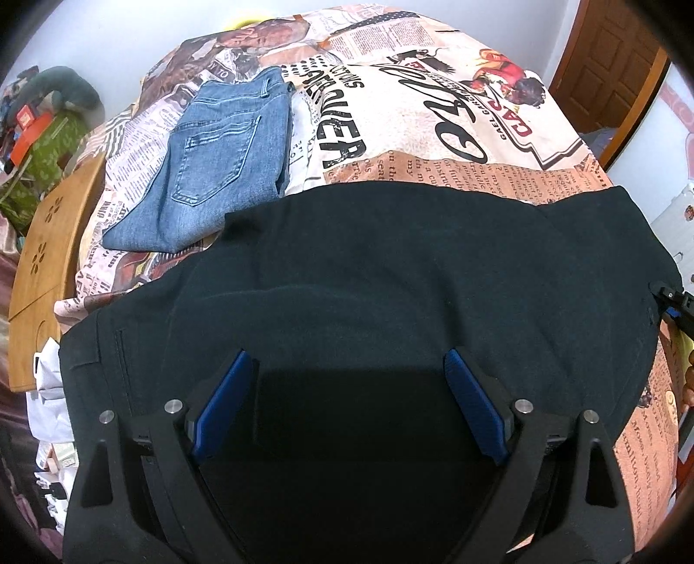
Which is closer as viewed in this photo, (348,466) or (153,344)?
(348,466)

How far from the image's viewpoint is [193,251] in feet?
0.796

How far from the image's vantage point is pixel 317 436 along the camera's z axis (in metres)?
0.102

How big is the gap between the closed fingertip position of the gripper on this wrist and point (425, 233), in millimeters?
81

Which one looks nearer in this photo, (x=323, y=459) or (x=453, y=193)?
(x=323, y=459)

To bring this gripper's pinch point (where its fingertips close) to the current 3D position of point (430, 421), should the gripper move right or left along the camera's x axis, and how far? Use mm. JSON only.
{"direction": "right", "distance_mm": 35}

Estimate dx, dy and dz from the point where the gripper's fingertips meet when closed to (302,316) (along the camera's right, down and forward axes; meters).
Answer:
(-0.023, -0.017, 0.001)

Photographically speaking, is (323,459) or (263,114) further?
(263,114)

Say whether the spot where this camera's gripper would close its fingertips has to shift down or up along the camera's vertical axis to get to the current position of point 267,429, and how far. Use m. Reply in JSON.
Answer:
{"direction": "down", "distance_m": 0.034}

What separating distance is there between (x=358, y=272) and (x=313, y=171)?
0.375 feet

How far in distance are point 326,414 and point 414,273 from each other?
0.083 meters

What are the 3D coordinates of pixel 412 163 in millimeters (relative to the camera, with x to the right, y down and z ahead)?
(57, -103, 217)

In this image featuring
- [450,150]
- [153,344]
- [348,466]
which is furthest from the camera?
[450,150]

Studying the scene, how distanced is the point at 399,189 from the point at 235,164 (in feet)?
0.603

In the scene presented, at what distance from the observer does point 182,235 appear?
0.759 feet

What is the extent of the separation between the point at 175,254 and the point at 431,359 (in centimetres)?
26.4

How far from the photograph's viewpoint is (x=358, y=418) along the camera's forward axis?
0.104 meters

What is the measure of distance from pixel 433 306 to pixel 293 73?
0.476 metres

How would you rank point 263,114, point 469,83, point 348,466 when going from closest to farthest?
point 348,466 → point 263,114 → point 469,83

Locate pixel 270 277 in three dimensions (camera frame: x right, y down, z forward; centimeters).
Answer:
(-4.7, -0.2, 15.7)

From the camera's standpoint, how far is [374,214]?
0.164 metres

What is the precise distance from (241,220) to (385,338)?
5.36 inches

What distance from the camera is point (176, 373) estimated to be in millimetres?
126

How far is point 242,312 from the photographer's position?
13.8 cm

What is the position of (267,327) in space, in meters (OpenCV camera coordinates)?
(-0.041, 0.024, 0.131)

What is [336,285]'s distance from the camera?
14.4 centimetres

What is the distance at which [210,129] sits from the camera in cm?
28.7
